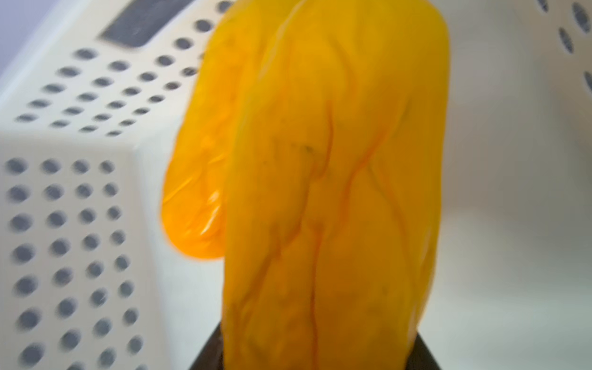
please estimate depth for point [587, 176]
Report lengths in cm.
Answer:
Looks like 10.4 centimetres.
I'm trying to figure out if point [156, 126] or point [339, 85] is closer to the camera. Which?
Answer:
The nearer one is point [339, 85].
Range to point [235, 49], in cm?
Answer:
12.3 centimetres.
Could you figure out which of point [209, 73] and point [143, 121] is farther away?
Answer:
Point [143, 121], by depth.
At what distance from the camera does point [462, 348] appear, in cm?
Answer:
Roughly 12.4 centimetres.
